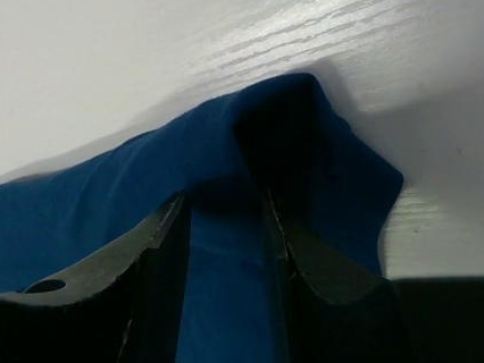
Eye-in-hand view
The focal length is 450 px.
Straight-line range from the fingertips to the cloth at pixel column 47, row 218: 5.7 inches.
